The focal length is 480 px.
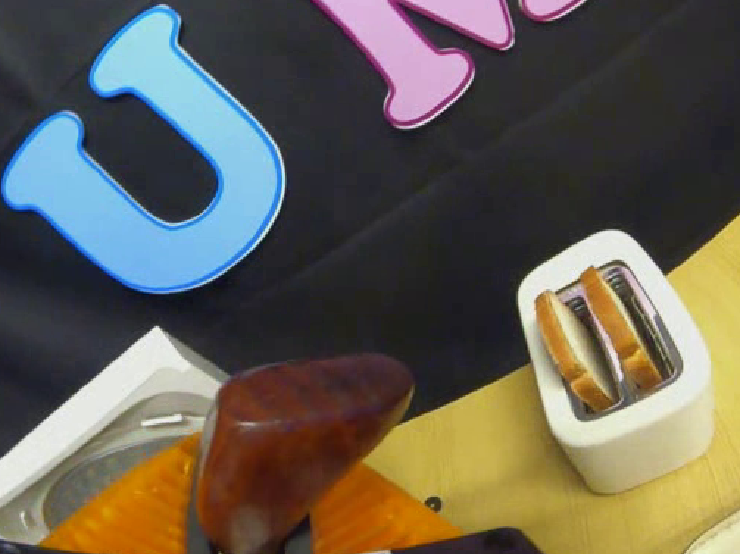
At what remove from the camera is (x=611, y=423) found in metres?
0.285

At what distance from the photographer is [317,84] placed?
452mm

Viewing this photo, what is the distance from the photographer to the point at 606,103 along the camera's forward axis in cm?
48.4

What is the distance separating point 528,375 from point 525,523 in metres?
0.225

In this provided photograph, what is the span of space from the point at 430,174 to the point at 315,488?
1.555 feet

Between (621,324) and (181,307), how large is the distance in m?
0.479

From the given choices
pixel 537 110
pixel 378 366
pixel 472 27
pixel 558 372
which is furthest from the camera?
pixel 537 110

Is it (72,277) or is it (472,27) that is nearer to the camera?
(472,27)

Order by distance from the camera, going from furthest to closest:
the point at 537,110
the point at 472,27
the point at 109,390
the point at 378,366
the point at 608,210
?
1. the point at 608,210
2. the point at 537,110
3. the point at 472,27
4. the point at 109,390
5. the point at 378,366

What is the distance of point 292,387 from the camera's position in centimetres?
7.2

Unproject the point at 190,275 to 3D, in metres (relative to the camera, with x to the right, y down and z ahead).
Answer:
(-0.209, 0.001, 0.528)

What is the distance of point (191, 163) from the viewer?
467 millimetres

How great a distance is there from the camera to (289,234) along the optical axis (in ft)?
1.732

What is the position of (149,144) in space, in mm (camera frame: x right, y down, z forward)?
(-233, -160, 448)

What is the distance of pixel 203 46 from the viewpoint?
416 mm

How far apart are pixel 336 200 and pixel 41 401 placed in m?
0.497

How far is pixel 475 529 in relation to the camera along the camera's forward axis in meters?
0.428

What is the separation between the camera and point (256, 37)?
0.419 m

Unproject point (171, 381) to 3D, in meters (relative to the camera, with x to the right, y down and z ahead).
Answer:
(-0.100, 0.065, 0.227)

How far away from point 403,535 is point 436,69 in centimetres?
48.2

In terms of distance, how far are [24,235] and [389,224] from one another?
1.460ft

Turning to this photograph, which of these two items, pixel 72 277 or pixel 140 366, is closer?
pixel 140 366
